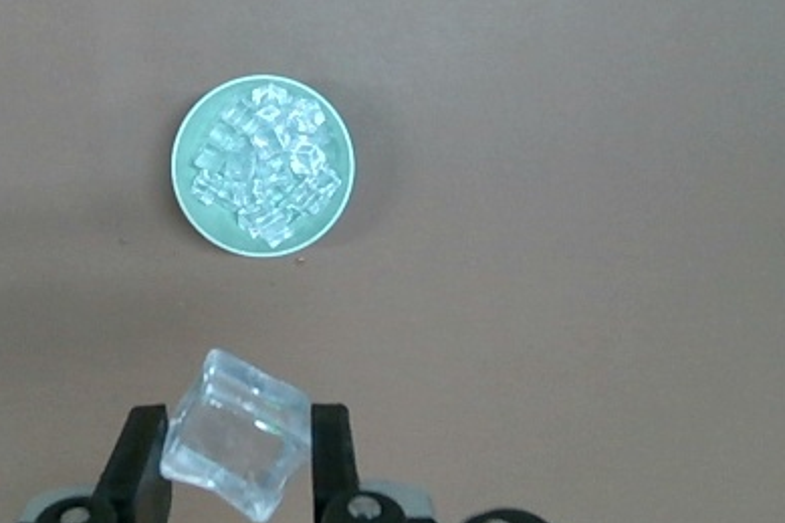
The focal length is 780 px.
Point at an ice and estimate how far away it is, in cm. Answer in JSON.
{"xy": [237, 443], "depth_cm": 17.0}
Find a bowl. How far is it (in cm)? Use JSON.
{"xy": [214, 221], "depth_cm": 59.6}
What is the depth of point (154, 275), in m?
0.63
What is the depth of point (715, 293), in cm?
65.4
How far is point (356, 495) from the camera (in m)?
0.12
